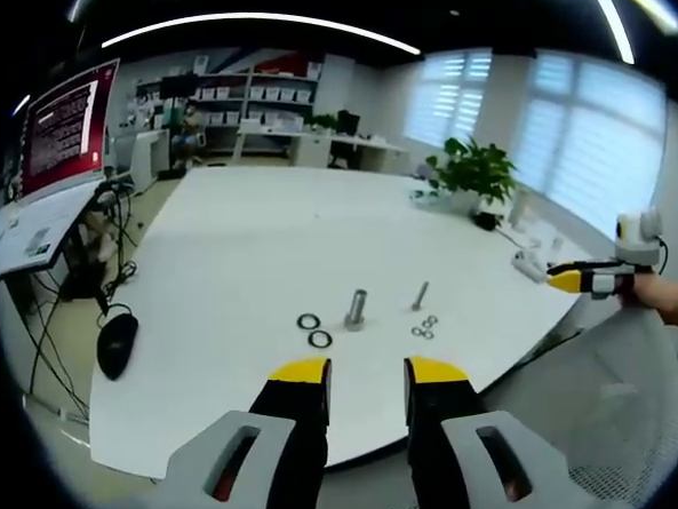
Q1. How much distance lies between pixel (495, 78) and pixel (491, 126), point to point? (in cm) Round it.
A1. 74 centimeters

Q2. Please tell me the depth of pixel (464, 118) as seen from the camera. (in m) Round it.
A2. 2.68 meters

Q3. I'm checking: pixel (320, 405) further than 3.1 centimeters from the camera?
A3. yes

